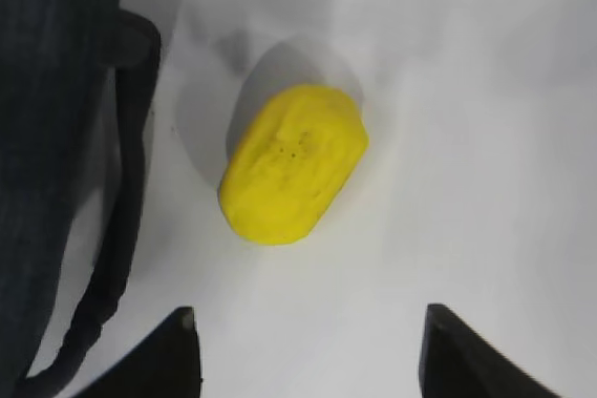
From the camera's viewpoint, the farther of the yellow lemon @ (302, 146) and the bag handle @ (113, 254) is the bag handle.
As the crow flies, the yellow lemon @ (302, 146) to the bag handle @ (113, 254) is 11 centimetres.
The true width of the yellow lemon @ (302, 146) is 4 centimetres.
